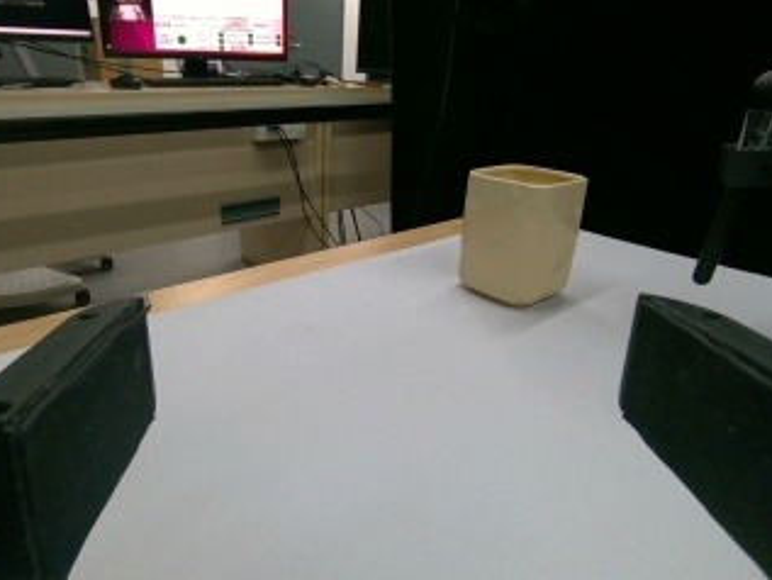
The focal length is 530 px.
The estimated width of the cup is 9.8 cm.
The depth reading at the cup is 43.4 cm.
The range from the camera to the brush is 33.1 cm.
